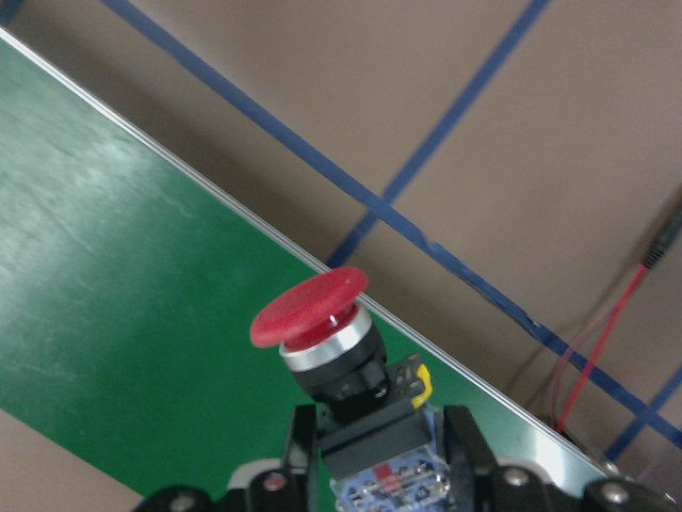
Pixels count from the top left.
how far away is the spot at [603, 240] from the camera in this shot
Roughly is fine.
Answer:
32 centimeters
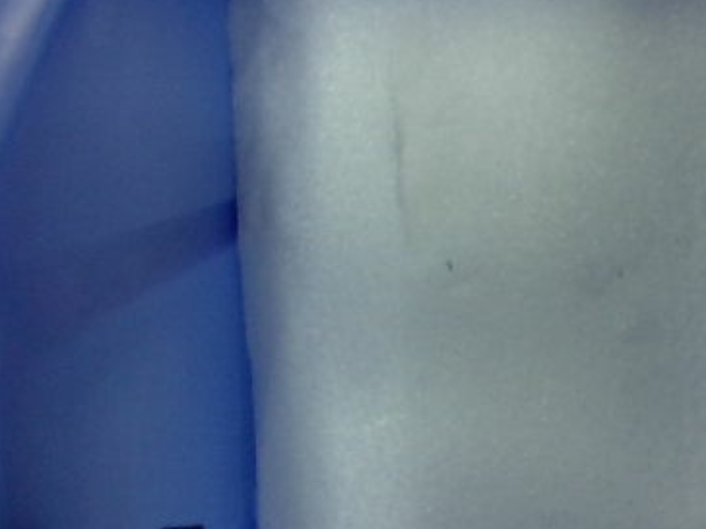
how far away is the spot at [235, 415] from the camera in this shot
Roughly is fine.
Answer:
22 centimeters
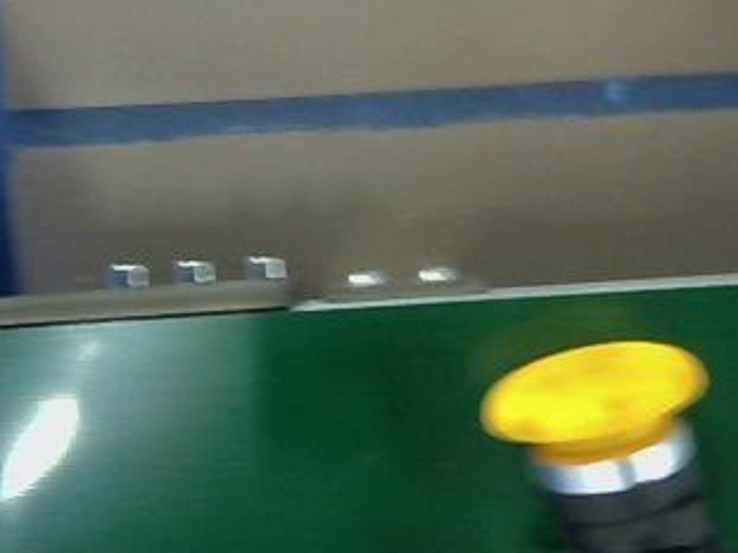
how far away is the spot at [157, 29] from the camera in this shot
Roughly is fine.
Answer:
29 centimeters
